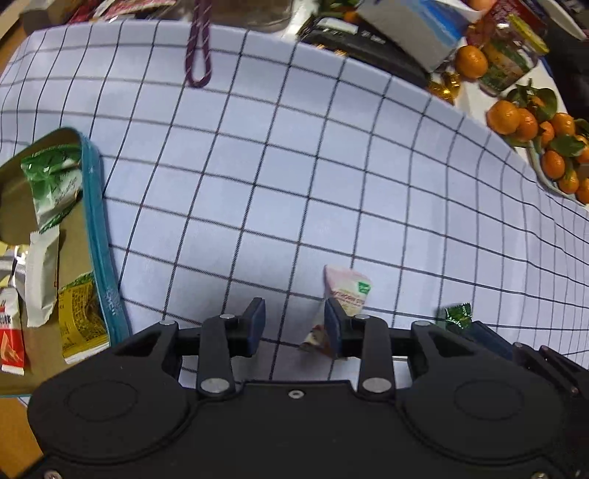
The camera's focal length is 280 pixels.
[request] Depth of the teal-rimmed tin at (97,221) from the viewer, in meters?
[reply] Maybe 0.157 m.
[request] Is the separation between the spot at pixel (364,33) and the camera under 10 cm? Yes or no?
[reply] No
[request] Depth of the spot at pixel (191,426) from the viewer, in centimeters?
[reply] The camera is 4.5 cm from the spot at pixel (191,426).
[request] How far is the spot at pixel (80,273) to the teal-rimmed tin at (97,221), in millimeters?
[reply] Somewhere around 50 mm.
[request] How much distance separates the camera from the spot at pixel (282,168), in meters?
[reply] About 0.205 m from the camera.
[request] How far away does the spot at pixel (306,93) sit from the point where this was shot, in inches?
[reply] Its depth is about 7.9 in.
